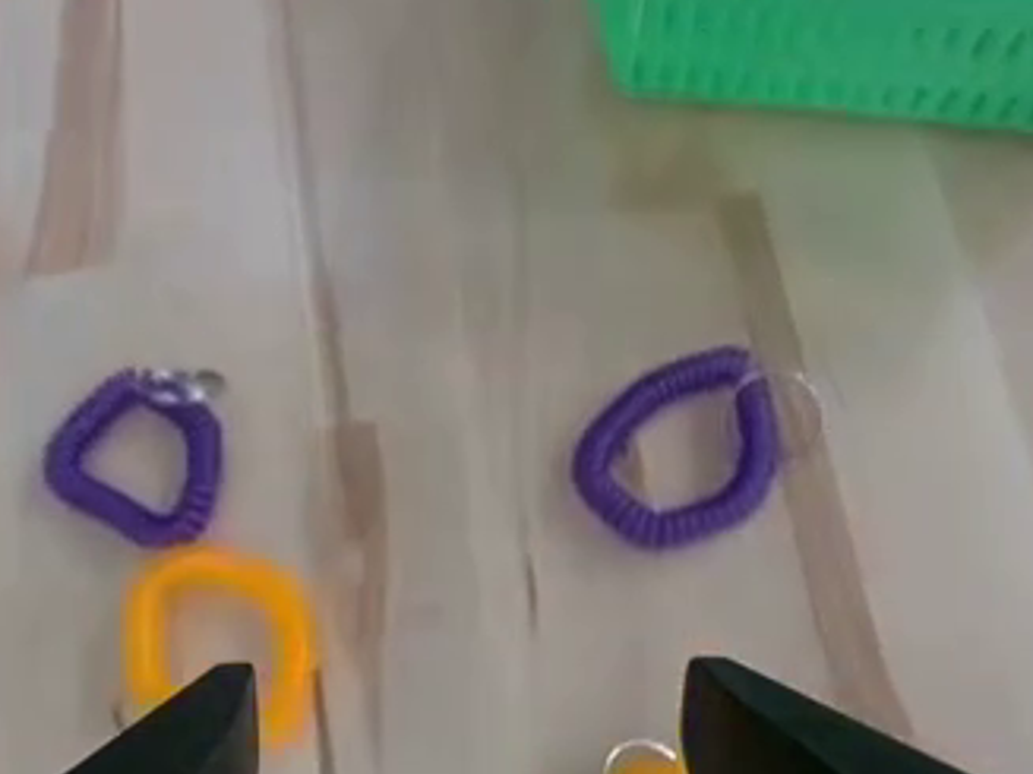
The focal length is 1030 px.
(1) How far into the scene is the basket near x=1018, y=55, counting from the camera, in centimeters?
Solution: 23.3 centimeters
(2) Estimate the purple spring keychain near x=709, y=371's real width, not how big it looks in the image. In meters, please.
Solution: 0.050 meters
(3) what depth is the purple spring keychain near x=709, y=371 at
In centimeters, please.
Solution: 25.4 centimeters
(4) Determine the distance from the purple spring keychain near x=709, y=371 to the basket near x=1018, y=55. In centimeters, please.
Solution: 9.8 centimeters
